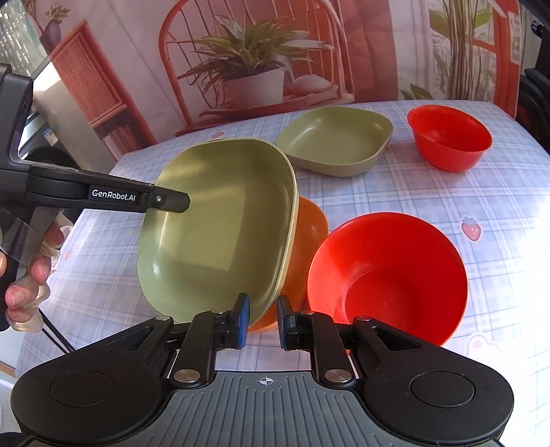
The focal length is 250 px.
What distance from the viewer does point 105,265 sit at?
13.12 inches

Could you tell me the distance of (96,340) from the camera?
0.845ft

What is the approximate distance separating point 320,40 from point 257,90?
0.189 meters

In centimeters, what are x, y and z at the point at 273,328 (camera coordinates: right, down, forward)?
(0.9, 7.5, 21.0)

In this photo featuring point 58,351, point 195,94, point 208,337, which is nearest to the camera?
point 208,337

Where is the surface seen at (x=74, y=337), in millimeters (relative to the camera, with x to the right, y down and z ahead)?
(-264, 137, 269)

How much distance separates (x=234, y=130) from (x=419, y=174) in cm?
34.3

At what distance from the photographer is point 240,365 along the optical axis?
0.659 ft

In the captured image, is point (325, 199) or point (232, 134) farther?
point (232, 134)

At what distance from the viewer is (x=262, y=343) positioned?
0.208 meters

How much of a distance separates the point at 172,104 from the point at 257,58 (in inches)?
9.81

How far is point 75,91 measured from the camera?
19.89 inches

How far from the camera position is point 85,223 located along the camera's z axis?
1.431 feet

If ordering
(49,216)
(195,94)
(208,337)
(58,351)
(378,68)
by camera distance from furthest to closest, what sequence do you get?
(195,94)
(378,68)
(58,351)
(49,216)
(208,337)

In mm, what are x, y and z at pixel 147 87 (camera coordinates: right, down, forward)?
(-291, -385, 518)

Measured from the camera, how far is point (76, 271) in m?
0.350

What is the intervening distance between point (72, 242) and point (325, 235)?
0.474 meters

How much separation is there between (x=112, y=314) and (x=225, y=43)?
548 mm

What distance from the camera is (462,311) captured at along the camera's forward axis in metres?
0.125

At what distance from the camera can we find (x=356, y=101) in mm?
519

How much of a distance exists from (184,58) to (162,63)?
58 mm

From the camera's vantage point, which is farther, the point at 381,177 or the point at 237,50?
the point at 237,50

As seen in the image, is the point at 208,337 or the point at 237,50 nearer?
the point at 208,337
